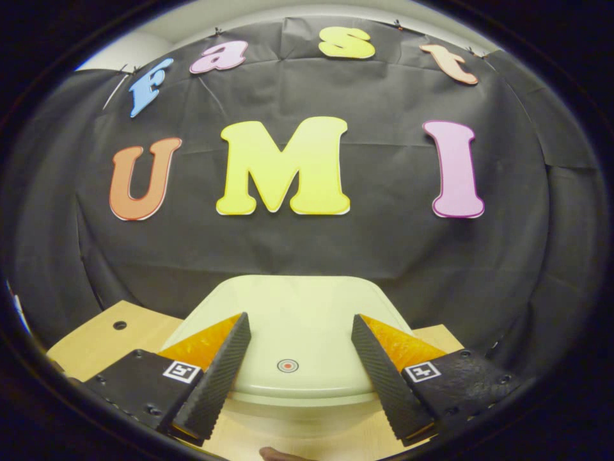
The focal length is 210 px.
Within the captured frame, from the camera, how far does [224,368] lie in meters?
0.078

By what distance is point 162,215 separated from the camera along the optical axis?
1.608 feet

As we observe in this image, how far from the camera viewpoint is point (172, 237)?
497mm

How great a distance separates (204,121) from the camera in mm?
478

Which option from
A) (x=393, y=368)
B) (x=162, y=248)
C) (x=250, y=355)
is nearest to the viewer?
(x=393, y=368)

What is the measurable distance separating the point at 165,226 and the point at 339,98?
0.642 meters

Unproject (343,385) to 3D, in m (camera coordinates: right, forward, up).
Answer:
(0.024, 0.090, -0.108)

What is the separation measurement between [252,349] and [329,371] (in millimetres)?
61

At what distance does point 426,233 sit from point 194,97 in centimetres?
84.5

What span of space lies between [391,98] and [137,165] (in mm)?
821

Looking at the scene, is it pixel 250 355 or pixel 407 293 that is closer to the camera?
pixel 250 355

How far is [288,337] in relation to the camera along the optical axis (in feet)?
0.484

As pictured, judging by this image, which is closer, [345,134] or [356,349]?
[356,349]

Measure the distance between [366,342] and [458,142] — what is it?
1.878 ft

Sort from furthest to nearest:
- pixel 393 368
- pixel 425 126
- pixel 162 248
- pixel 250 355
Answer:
pixel 162 248
pixel 425 126
pixel 250 355
pixel 393 368

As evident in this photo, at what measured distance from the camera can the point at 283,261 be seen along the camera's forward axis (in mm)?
511

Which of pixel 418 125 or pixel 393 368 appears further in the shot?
pixel 418 125

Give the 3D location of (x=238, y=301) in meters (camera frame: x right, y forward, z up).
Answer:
(-0.076, 0.206, -0.089)

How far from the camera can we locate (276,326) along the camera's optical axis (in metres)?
0.163

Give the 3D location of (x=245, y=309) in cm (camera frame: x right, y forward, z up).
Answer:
(-6.3, 19.0, -9.2)

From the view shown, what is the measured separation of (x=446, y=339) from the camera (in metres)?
0.406

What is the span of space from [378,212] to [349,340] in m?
0.383

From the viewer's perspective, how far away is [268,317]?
0.177m
